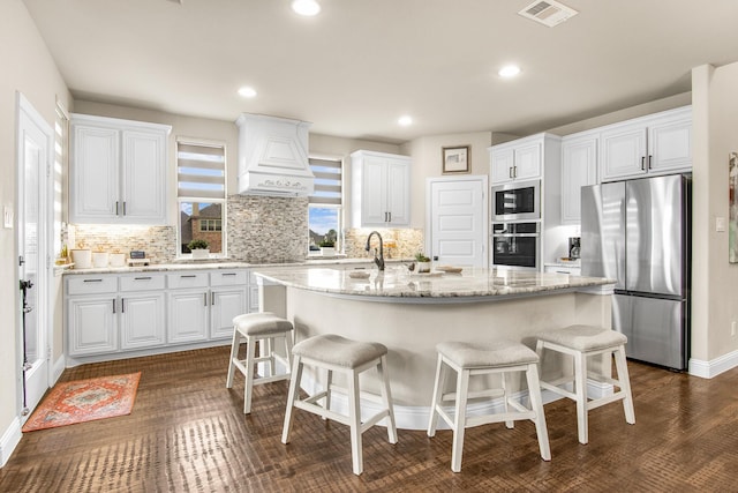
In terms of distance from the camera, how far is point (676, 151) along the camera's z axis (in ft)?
13.2

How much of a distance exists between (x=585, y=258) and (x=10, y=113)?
4.89 m

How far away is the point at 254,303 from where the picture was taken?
4.91 metres

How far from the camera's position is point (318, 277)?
124 inches

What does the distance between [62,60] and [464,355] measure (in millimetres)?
3994

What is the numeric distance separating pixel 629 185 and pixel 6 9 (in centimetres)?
492

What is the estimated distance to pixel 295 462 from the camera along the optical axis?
227 centimetres

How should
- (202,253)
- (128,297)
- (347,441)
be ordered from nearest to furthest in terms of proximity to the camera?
1. (347,441)
2. (128,297)
3. (202,253)

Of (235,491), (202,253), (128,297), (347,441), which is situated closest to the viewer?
(235,491)

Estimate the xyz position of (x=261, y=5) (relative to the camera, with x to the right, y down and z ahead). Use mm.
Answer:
(-697, -1559, 2727)

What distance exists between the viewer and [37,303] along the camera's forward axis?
3213 mm

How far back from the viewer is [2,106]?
2400 mm

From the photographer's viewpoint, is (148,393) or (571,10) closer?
(571,10)

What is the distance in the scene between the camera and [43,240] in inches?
131

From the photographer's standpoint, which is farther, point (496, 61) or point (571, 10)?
point (496, 61)

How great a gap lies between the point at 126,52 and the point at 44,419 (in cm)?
279

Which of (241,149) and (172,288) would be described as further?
(241,149)

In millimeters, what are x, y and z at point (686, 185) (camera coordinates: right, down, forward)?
(2826, -544, 3750)

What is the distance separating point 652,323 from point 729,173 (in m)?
1.55

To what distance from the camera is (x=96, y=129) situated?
14.2 ft

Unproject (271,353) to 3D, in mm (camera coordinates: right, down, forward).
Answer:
(-777, 855, 3361)

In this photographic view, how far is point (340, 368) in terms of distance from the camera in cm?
222

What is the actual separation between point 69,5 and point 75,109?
2.12m
